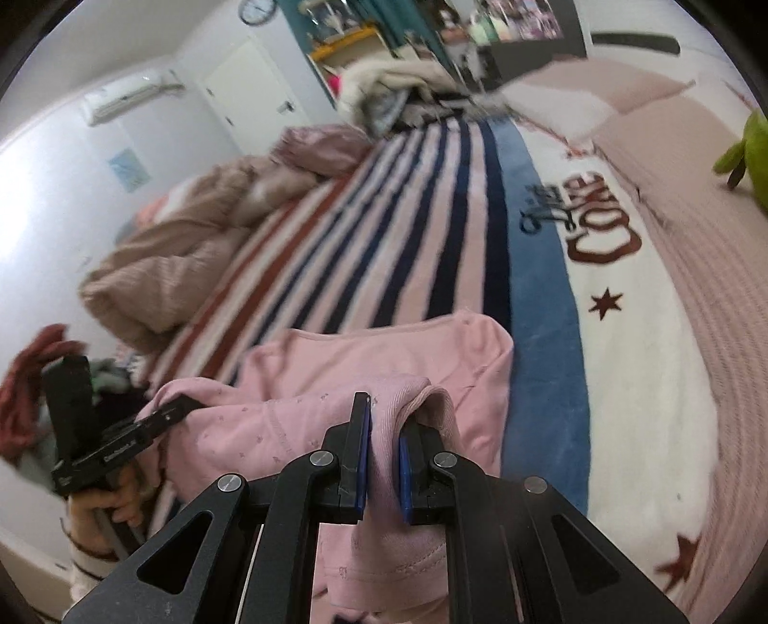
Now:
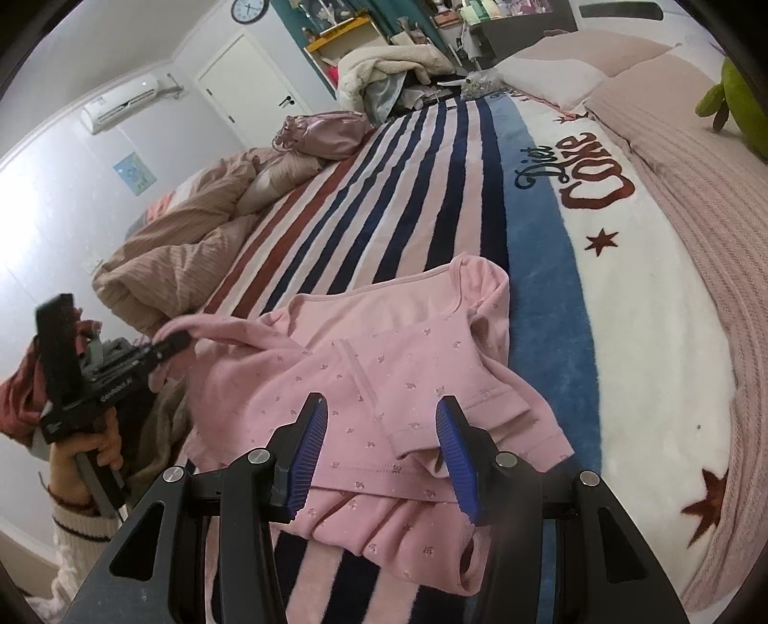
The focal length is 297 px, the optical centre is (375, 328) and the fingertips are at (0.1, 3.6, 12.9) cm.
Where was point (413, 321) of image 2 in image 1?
[411, 378]
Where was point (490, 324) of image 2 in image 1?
[491, 391]
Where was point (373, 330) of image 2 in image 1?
[369, 381]
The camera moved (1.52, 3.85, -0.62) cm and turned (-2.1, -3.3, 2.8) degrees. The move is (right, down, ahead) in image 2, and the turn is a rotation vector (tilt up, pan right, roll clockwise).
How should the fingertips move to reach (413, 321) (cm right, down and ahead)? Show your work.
Same point in image 1: (411, 378)
Lens distortion: small
Corrected for the turn = (411, 378) rotated by (2.1, 3.3, -2.8) degrees = (430, 365)
Disparity in y = 365 − 321 = 44 px
Pixels from centre = 365 − 328 = 37 px
Depth = (focal length × move down − pixels from centre × move ahead) / disparity = (297 × 3.85 − 37 × (-0.62)) / 44 = (1143.45 − (-22.94)) / 44 = 1166.39 / 44 = 26.5 cm
Right of the camera = (x − centre x) × depth / focal length = (413 − 375) × 26.5 / 297 = 3.4 cm
Down from the camera = (y − centre y) × depth / focal length = (321 − 328) × 26.5 / 297 = -0.6 cm
From the fingertips = (right, down, depth) − fingertips = (3.4, -0.6, 26.5) − (0.1, 3.6, 12.9) = (3.3, -4.2, 13.6) cm
If I closed now, would that point be between the fingertips? no
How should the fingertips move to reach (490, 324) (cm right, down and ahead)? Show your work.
Same point in image 1: (491, 391)
Lens distortion: too large to triangulate
Estimated depth ≈ 20.0 cm
Right of the camera ≈ 8.2 cm
Down from the camera ≈ -0.3 cm
From the fingertips = (right, down, depth) − fingertips = (8.2, -0.3, 20.0) − (0.1, 3.6, 12.9) = (8.1, -3.9, 7.1) cm
If I closed now, would that point be between the fingertips? no
